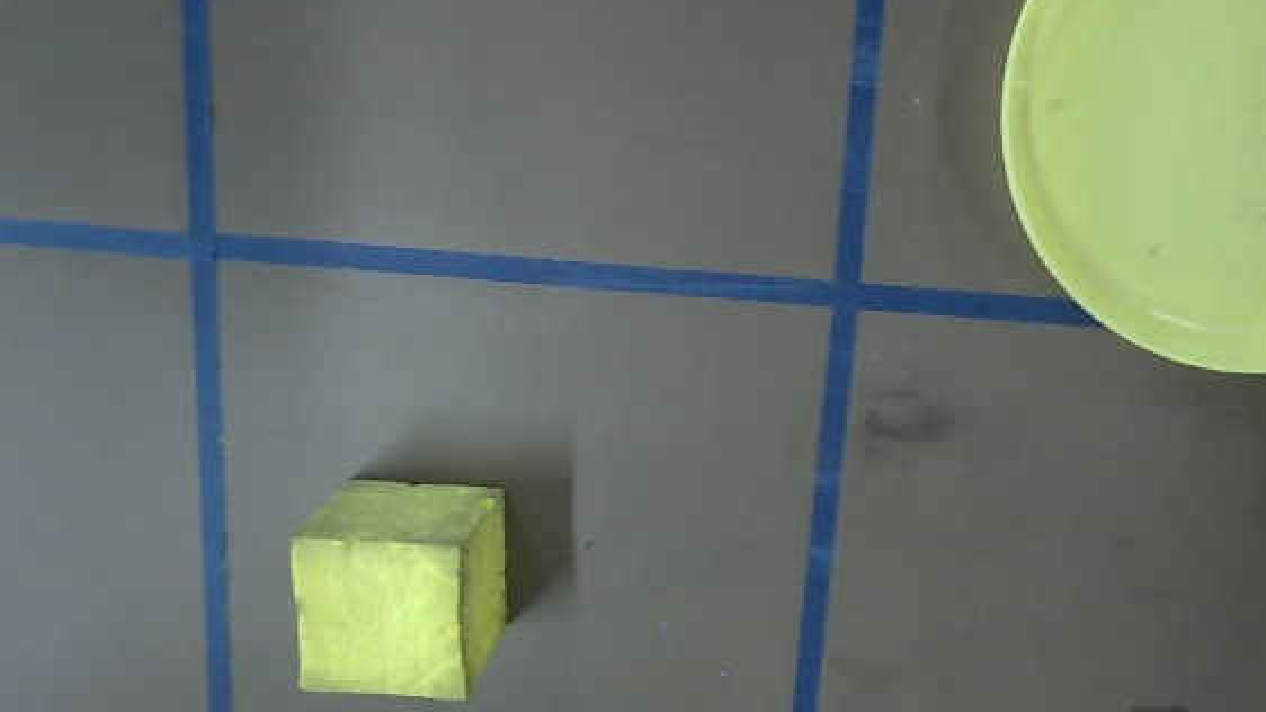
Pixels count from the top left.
- true width of the yellow block at 397,566: 8 centimetres
- viewer distance to the yellow plate: 36 centimetres
- est. distance the yellow plate at 1224,93 to the yellow block at 397,566: 33 centimetres
